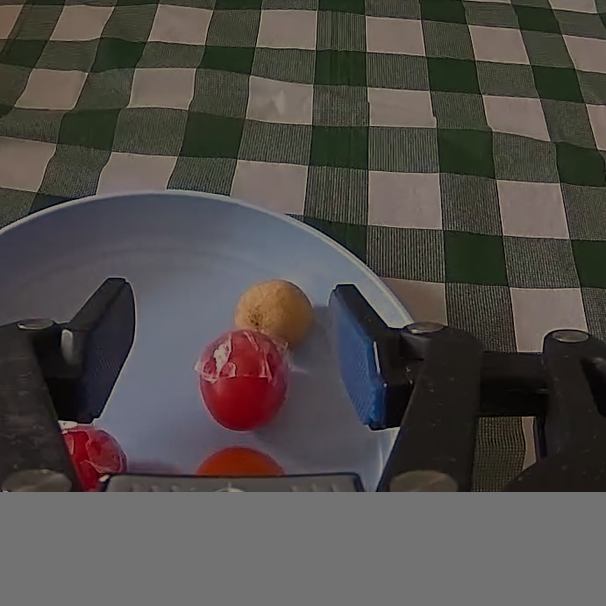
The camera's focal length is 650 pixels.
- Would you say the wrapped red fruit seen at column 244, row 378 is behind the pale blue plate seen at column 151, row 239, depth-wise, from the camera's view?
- No.
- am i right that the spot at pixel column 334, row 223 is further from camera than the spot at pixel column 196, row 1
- No.
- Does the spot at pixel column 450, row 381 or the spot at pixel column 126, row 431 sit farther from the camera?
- The spot at pixel column 126, row 431.
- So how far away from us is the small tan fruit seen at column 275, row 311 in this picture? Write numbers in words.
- Two hundred twenty-seven millimetres.
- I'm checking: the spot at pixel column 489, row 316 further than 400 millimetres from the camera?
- No.
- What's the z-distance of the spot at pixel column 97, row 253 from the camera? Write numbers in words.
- Two hundred forty-nine millimetres.
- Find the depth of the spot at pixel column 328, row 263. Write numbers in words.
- Two hundred forty millimetres.
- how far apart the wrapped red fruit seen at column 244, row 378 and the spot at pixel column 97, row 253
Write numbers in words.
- Eighty-four millimetres.
